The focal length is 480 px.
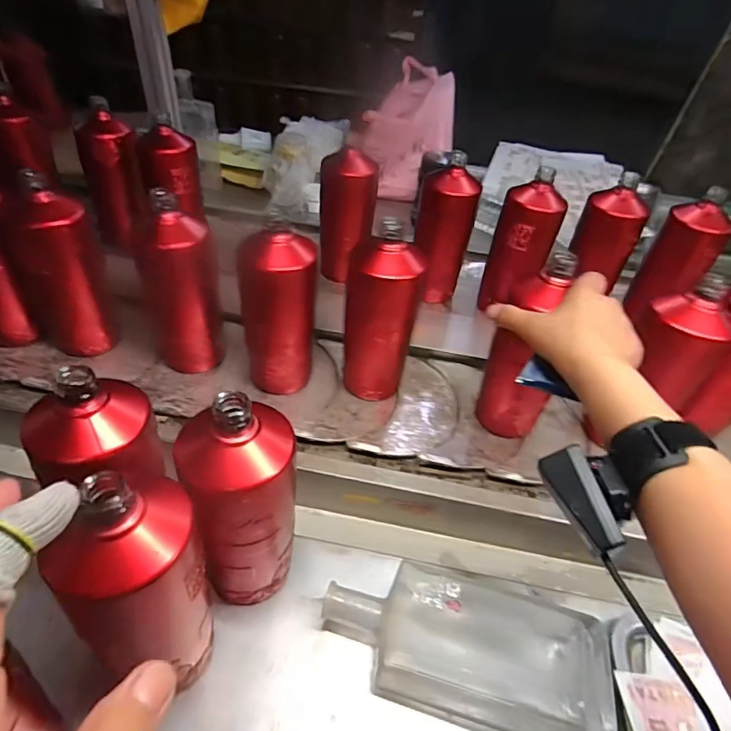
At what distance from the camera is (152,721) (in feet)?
0.558

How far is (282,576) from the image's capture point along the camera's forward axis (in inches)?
16.82

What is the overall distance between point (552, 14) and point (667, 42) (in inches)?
14.63

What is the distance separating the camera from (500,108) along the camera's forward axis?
1.705 meters

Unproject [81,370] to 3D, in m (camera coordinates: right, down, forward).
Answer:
(-0.192, 0.004, 0.327)

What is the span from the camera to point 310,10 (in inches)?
66.67

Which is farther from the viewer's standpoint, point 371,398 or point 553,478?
point 371,398

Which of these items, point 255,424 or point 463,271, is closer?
point 255,424

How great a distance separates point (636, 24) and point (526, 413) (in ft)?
4.518

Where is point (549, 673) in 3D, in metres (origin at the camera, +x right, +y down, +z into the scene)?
(0.145, 0.243, 0.382)

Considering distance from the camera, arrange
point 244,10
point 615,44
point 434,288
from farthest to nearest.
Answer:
point 244,10 > point 615,44 > point 434,288

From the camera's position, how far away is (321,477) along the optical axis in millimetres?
497

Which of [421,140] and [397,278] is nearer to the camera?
[397,278]

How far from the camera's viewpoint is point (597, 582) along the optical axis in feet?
1.666

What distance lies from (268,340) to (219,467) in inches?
8.94

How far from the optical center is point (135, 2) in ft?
2.593

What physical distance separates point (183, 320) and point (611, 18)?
1.525 m

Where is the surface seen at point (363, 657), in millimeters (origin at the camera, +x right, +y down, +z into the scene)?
(-2, 245, 407)

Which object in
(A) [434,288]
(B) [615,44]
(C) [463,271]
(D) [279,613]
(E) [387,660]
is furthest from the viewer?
(B) [615,44]

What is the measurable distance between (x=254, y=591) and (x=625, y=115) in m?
1.625

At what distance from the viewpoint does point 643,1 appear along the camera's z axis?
4.253 feet

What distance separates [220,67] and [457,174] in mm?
1495

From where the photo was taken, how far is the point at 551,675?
38.1 cm
